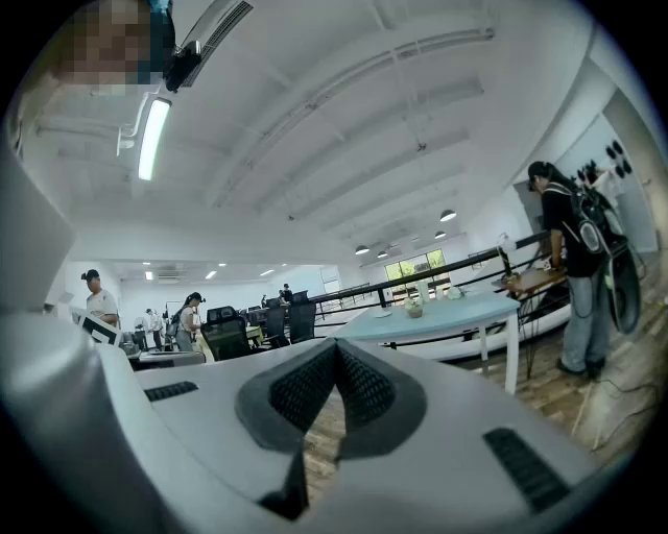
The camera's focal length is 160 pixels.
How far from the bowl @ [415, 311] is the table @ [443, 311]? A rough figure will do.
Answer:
About 18cm
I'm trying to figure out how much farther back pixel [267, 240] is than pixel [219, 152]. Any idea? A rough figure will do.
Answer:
About 224cm
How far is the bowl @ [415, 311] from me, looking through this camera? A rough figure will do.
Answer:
About 96cm
